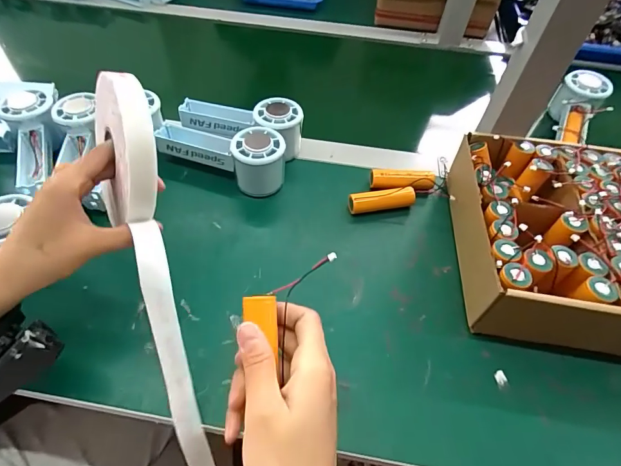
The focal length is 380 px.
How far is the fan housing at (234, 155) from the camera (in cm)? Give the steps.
Endpoints: (157, 150), (285, 159)
Real span ≈ 14.7 cm
Apparent span = sqrt((285 - 157)^2 + (159 - 150)^2) = 128 px
Distance from the camera = focal length * real span / apparent span = 380 * 14.7 / 128 = 43.6 cm
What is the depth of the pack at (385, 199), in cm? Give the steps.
Endpoints: (348, 205), (415, 196)
Real span ≈ 7.5 cm
Apparent span = sqrt((415 - 348)^2 + (205 - 196)^2) = 68 px
Distance from the camera = focal length * real span / apparent span = 380 * 7.5 / 68 = 41.9 cm
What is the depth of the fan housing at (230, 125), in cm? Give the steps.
Endpoints: (179, 106), (300, 147)
Real span ≈ 16.0 cm
Apparent span = sqrt((300 - 179)^2 + (147 - 106)^2) = 128 px
Distance from the camera = focal length * real span / apparent span = 380 * 16.0 / 128 = 47.5 cm
